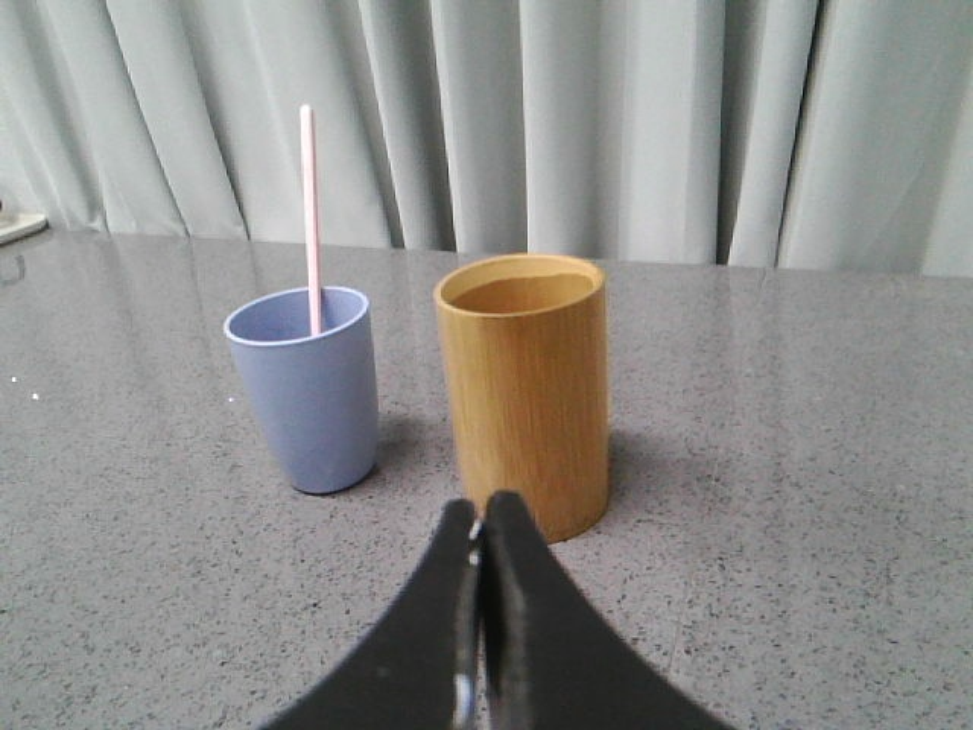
Edge to edge, the blue cup at (309, 387) spans 0.067 meters.
Physically, the blue cup at (309, 387) is about 0.120 meters in length.
